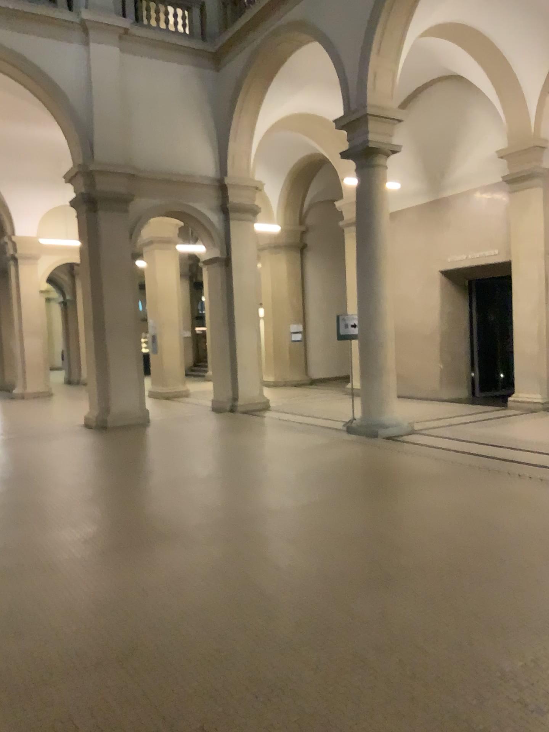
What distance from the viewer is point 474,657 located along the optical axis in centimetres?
288

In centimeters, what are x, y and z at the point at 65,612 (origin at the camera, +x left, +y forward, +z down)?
(119, 352, 146)

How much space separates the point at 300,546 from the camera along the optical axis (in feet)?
14.4

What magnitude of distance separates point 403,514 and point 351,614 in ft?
5.61

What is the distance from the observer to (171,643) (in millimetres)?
3119

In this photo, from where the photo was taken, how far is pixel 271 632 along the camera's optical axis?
319 centimetres

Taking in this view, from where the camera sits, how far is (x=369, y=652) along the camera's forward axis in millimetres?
2973

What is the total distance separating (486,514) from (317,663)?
8.09ft

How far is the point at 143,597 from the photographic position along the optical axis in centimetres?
367

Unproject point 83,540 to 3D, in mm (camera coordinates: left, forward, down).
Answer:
(1460, 4695, 1399)

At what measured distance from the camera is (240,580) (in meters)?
3.85

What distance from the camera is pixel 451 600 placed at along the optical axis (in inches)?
137

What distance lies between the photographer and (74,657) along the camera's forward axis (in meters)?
3.03

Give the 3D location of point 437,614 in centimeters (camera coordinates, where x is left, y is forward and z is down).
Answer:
(-89, 332, 139)
